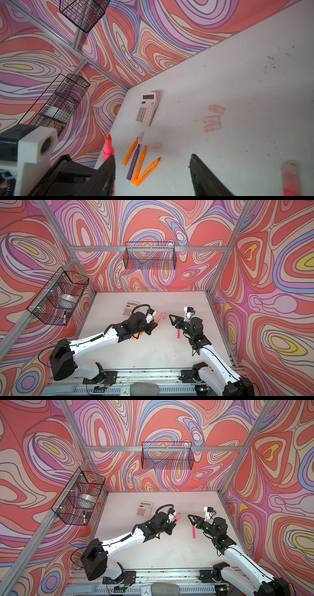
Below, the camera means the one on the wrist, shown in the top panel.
Q1. What is the distance that the fingertips are from the purple pen located at (134, 162)?
A1. 376 mm

Q2. What is the distance that the fingertips are from the pink calculator located at (147, 108)?
A2. 427 mm

